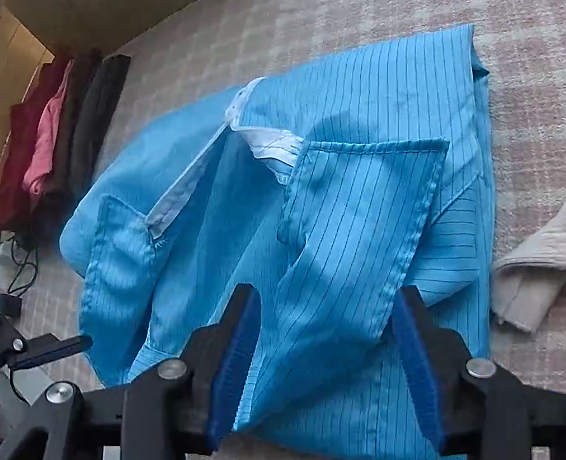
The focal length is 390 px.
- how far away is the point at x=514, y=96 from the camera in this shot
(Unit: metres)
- 0.176 metres.
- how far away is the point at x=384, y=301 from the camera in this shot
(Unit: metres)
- 0.154 metres.
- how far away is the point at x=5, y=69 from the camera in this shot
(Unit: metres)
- 0.632 metres.
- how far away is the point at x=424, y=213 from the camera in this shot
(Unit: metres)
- 0.153 metres.
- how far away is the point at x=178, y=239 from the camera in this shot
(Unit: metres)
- 0.261 metres.
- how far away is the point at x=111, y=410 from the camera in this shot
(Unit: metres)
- 0.072 metres.
